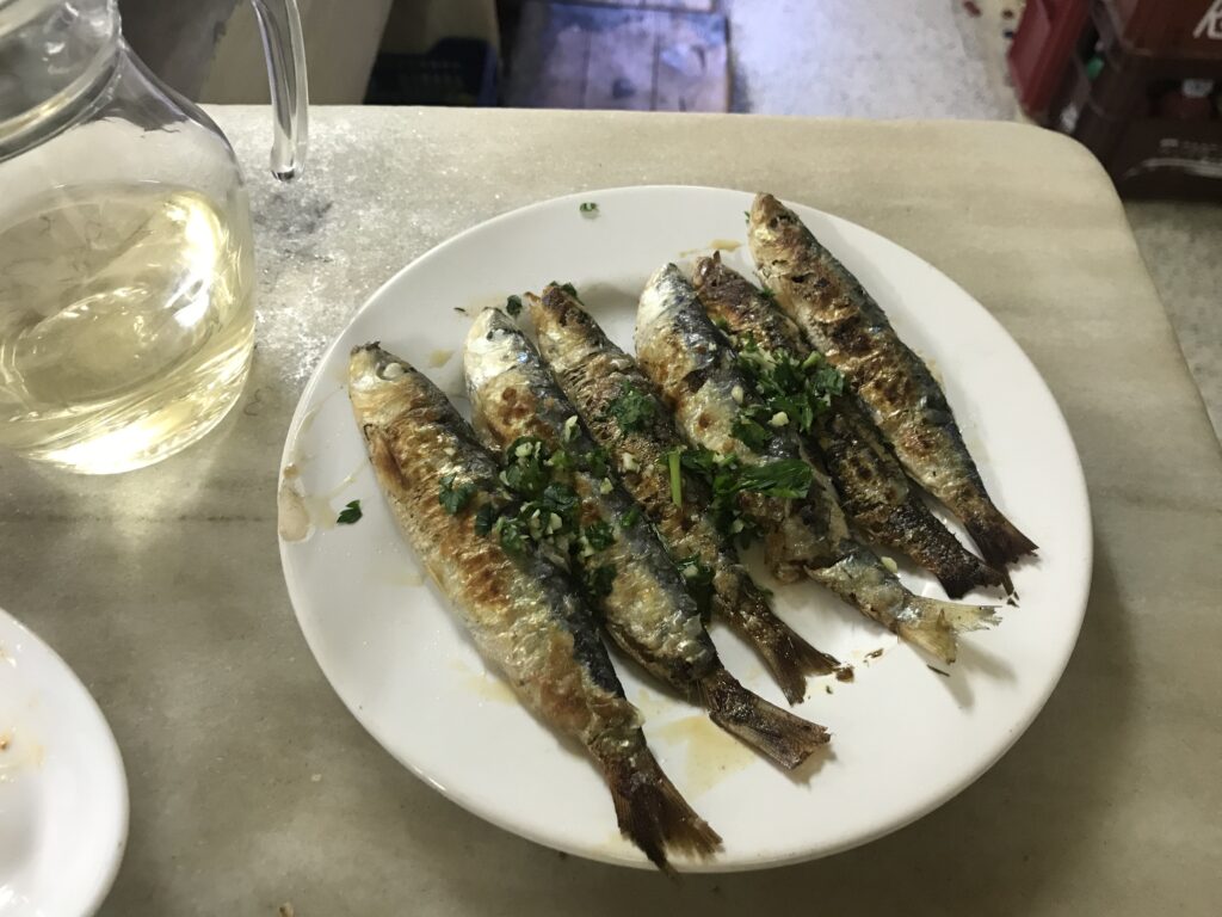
> How far is the white ceramic plate at column 715, row 774 from where the picture was taken, in mm?
336
> For the log: distance between the surface at column 129, row 560 and the white ceramic plate at column 715, row 774, in mm?
209
> Report the depth value at the grilled sardine at column 513, row 597. Use mm.
356
> The surface at column 222, row 254 is how far from the camera, in mm?
399
> what depth is the surface at column 129, row 560 at
Use mm.
403
> In this picture, how far from the camera is the surface at column 555, row 552, in mm?
369
> the camera and the surface at column 103, row 272 less than 200mm apart?
nope
